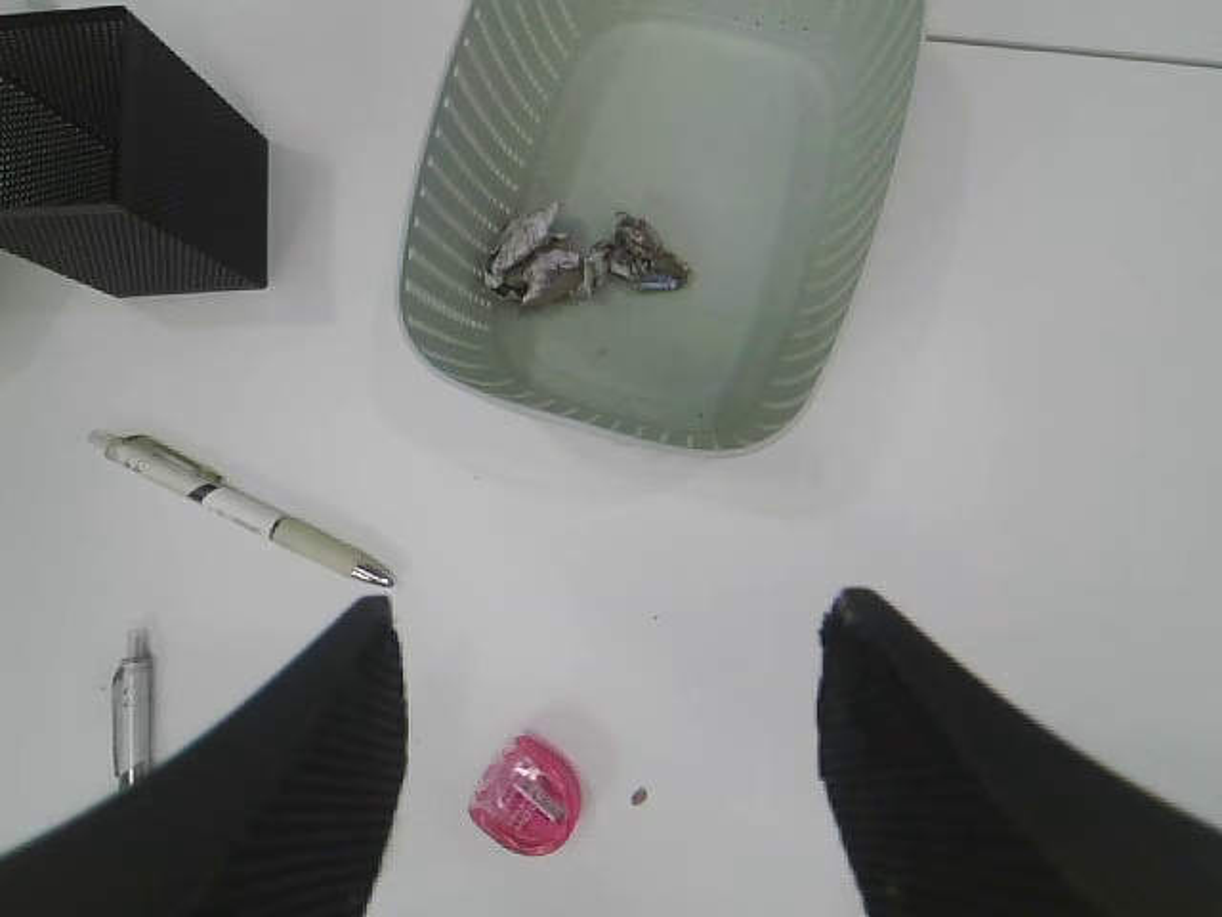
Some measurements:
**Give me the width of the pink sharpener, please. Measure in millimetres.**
~40 mm

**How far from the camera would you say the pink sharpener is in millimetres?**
~367 mm

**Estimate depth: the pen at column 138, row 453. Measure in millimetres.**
~406 mm

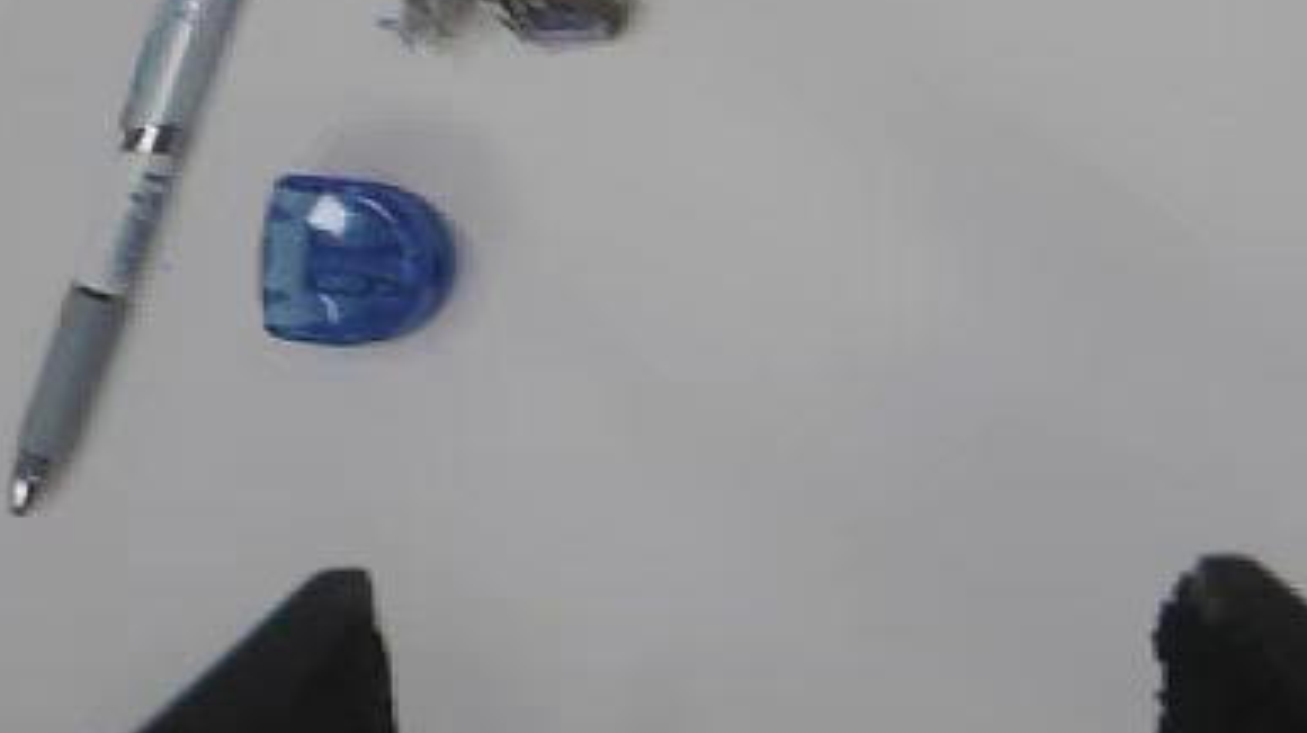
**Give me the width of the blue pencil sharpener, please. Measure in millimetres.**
~41 mm

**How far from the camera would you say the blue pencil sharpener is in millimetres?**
~360 mm

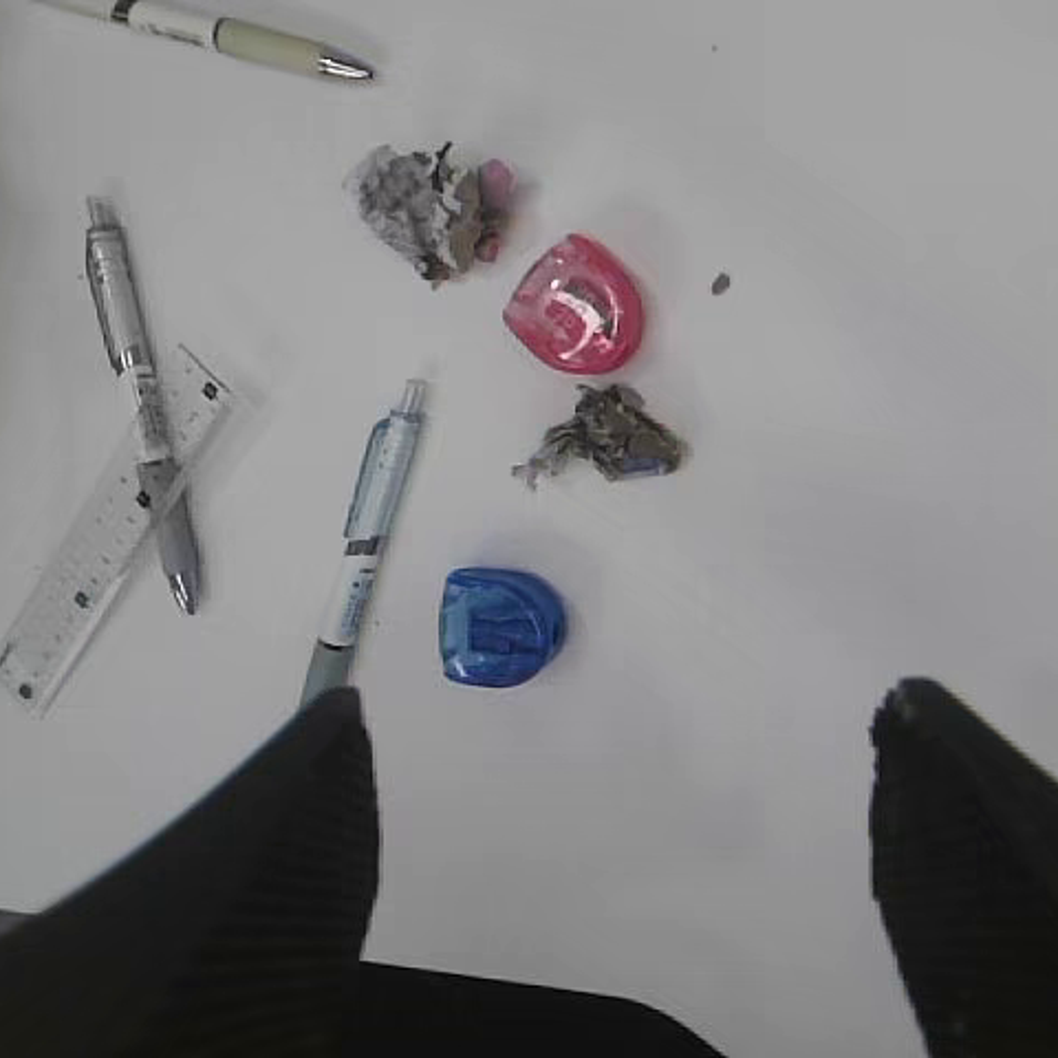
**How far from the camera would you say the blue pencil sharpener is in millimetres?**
~347 mm

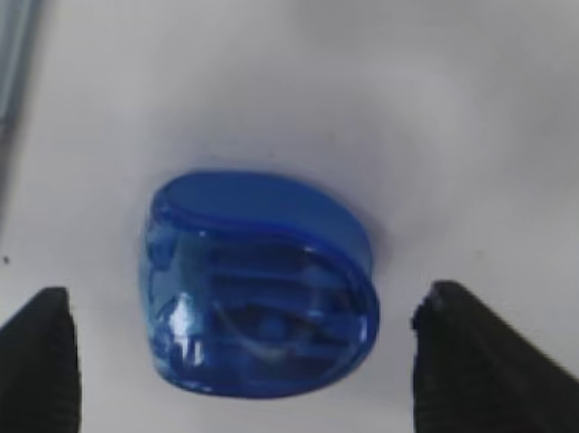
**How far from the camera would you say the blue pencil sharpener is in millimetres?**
~124 mm

